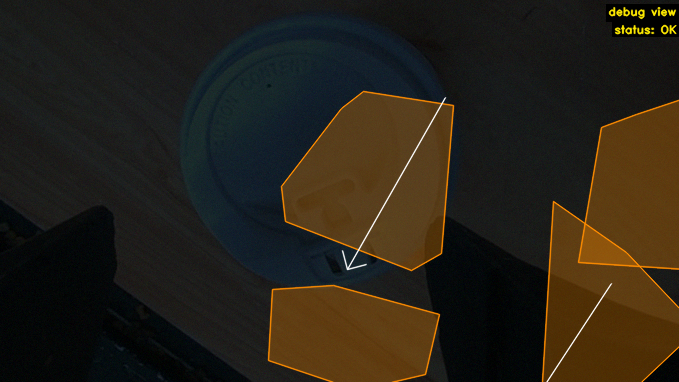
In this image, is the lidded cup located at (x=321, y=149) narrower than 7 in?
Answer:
yes
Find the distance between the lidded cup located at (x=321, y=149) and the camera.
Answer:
About 6.8 in.
